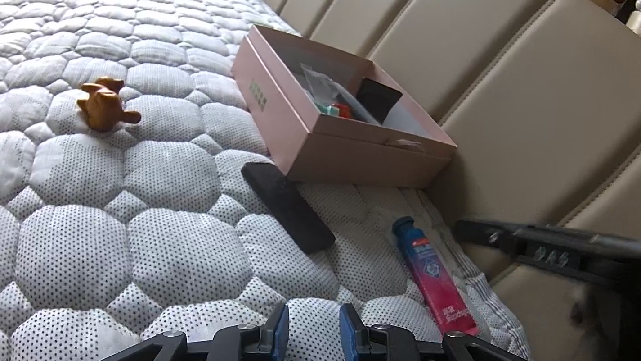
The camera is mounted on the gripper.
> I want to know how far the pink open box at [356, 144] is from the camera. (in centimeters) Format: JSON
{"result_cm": 28.0}
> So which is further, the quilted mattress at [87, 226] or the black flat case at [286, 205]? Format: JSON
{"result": "black flat case"}
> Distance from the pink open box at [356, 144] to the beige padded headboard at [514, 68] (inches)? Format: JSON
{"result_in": 8.6}
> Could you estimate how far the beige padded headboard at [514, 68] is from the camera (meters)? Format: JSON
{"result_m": 0.298}
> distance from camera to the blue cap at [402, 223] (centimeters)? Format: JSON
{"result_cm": 30.2}
